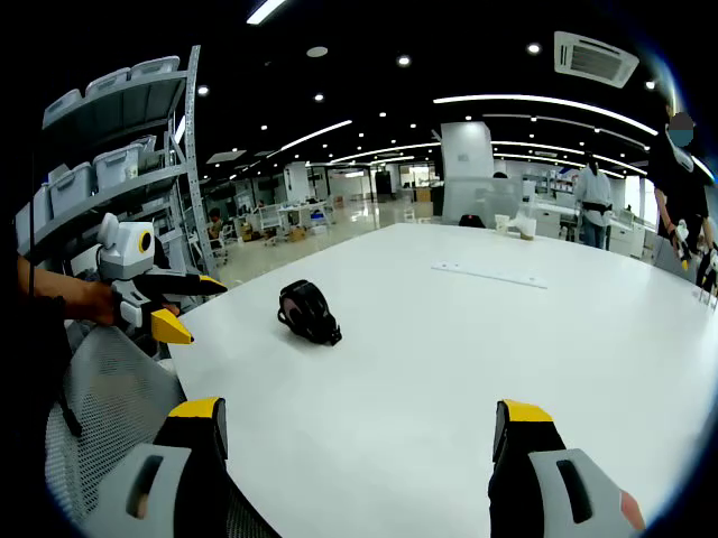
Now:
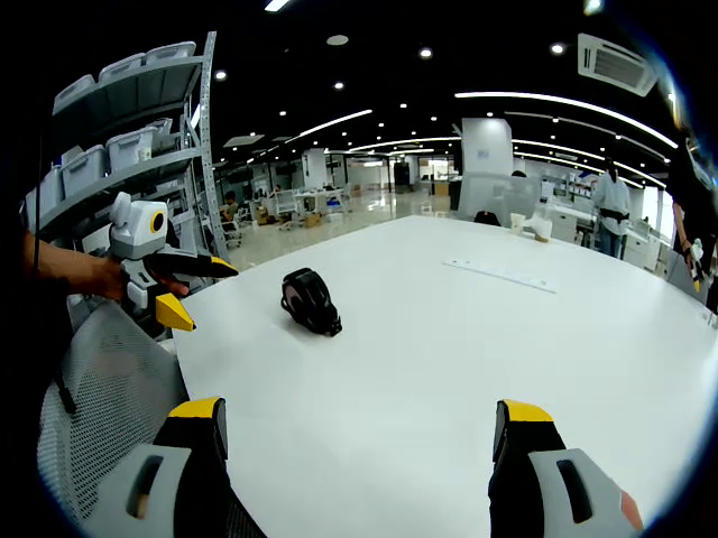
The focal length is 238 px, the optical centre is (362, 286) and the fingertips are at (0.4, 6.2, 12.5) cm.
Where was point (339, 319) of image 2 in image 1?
[339, 328]
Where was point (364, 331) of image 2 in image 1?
[362, 338]
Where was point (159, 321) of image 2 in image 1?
[156, 337]
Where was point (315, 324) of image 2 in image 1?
[315, 334]
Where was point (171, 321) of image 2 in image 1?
[167, 336]
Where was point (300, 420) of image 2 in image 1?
[301, 427]
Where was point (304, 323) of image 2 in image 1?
[303, 334]
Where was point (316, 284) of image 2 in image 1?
[314, 295]
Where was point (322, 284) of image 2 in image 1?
[320, 294]
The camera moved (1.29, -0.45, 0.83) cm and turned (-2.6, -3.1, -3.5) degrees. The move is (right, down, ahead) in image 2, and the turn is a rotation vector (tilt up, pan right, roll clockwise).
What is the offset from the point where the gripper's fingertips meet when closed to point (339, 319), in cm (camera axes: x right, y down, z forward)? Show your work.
Match in image 1: (339, 328)
Lens distortion: too large to triangulate
Depth by eye ≈ 34.6 cm
Right of the camera = (x - centre x) · depth / focal length = (339 - 362) · 34.6 / 238 = -3.3 cm
Down from the camera = (y - centre y) · depth / focal length = (319 - 286) · 34.6 / 238 = 4.8 cm
From the fingertips = (right, down, depth) - fingertips = (-3.3, 4.8, 34.6) - (0.4, 6.2, 12.5) = (-3.7, -1.4, 22.1) cm
Would the fingertips close on that exact spot? no
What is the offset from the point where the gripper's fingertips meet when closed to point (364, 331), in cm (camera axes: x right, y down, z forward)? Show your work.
Match in image 1: (362, 338)
Lens distortion: small
With the camera's turn undone = (362, 338) rotated by (2.6, 3.1, 3.5) degrees = (372, 327)
Parallax in x = 372 - 364 = 8 px, too small to triangulate
Depth by eye ≈ 34.1 cm
Right of the camera = (x - centre x) · depth / focal length = (364 - 362) · 34.1 / 238 = 0.3 cm
Down from the camera = (y - centre y) · depth / focal length = (331 - 286) · 34.1 / 238 = 6.4 cm
From the fingertips = (right, down, depth) - fingertips = (0.3, 6.4, 34.1) - (0.4, 6.2, 12.5) = (-0.1, 0.2, 21.6) cm
Would the fingertips close on that exact spot? no
